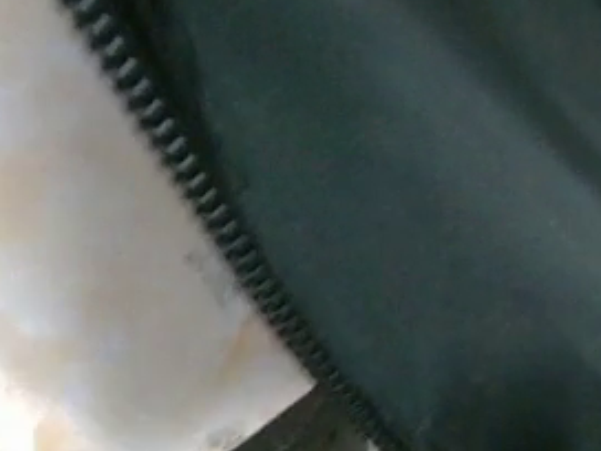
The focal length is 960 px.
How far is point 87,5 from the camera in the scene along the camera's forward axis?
15.1cm

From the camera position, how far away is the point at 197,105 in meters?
0.156

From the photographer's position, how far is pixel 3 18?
15.2 cm

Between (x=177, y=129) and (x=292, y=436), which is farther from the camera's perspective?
(x=177, y=129)

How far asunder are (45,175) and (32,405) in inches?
1.34

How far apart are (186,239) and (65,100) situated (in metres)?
0.026

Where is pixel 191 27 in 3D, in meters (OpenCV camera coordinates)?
(-0.015, -0.030, 0.155)

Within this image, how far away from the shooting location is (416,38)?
0.512 feet

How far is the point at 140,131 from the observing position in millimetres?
156

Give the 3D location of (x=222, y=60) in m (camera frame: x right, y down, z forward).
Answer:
(-0.011, -0.025, 0.156)

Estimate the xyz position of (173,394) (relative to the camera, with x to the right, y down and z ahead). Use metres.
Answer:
(-0.019, 0.027, 0.157)

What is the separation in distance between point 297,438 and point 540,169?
70 mm

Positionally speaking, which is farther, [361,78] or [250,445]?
[361,78]

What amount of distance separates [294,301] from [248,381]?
1.5 centimetres

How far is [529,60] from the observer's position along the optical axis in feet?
0.511

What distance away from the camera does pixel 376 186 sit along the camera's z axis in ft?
0.524

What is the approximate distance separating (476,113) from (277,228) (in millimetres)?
37

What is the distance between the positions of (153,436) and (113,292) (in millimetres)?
23

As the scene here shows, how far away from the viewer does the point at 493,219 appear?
16.1cm

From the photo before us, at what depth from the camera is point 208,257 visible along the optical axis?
158 millimetres

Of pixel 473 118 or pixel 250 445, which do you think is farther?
pixel 473 118
